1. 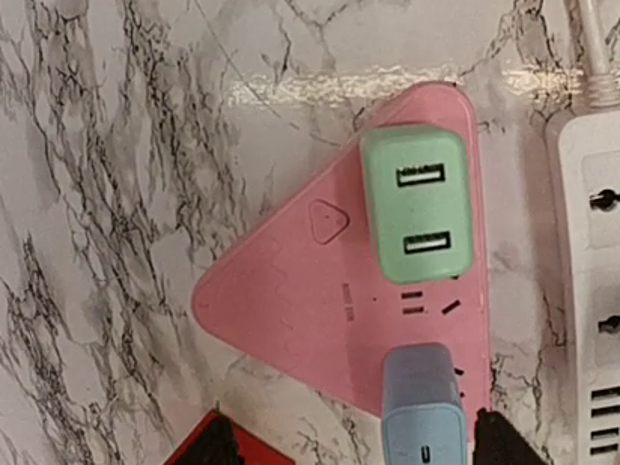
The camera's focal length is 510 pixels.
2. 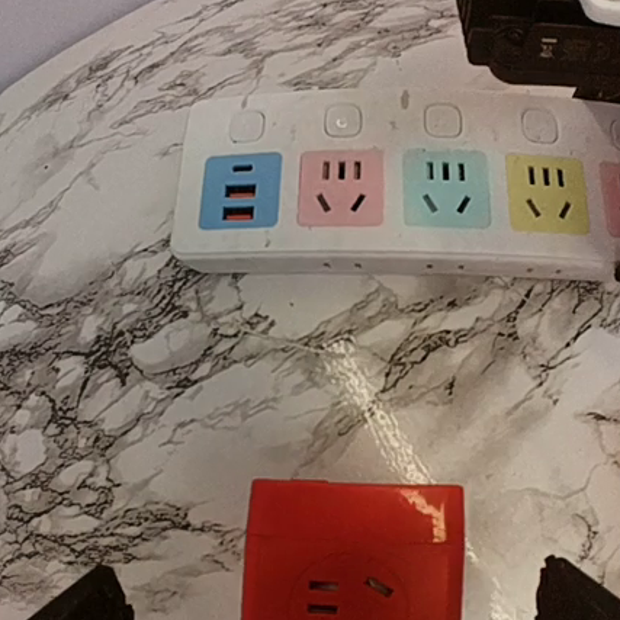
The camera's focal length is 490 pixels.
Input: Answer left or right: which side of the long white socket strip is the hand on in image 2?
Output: left
